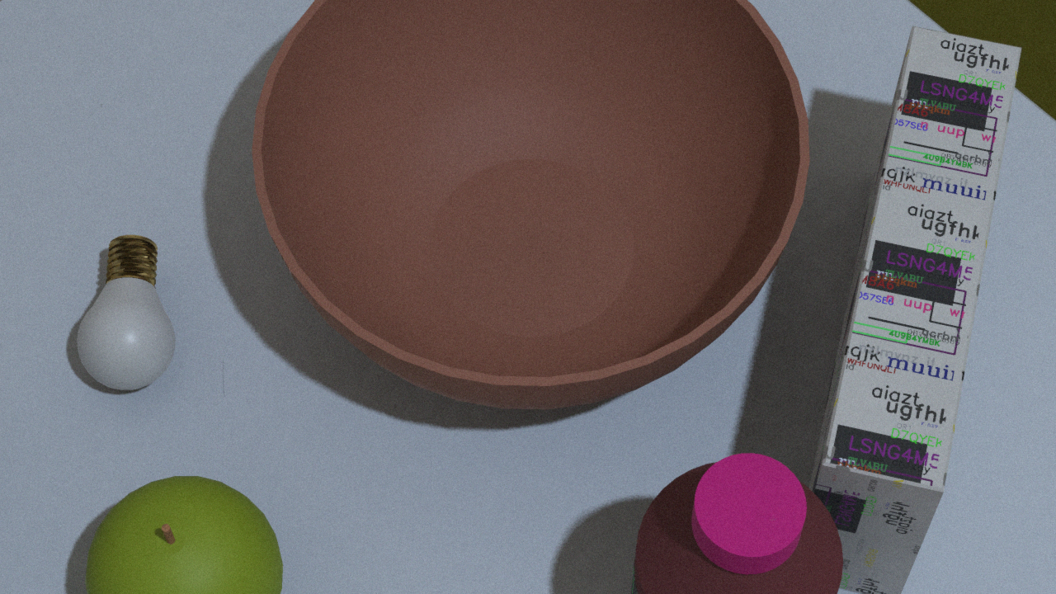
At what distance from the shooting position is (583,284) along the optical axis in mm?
742

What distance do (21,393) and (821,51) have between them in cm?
31.2

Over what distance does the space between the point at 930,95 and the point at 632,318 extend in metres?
0.129

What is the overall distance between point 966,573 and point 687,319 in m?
0.122

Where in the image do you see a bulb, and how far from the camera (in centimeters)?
(127, 320), 70.5 centimeters

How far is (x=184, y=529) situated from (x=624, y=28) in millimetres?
238

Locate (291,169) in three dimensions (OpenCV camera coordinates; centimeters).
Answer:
(-7.8, -4.2, 71.3)

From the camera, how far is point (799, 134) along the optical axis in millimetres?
684

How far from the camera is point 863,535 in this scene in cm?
65.1

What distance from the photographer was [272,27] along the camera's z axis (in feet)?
2.618

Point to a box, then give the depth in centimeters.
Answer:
(913, 304), 63.8 centimeters

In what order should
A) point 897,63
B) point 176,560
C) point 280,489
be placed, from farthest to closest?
point 897,63 → point 280,489 → point 176,560

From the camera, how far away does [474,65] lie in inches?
29.95

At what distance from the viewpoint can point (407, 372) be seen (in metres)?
0.657

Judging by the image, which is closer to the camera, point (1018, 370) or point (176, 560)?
point (176, 560)

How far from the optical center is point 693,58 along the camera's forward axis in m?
0.740

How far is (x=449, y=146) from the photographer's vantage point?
2.505 ft

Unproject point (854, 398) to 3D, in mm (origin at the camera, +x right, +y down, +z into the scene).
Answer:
(95, 29, 624)

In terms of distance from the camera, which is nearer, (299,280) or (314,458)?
(299,280)
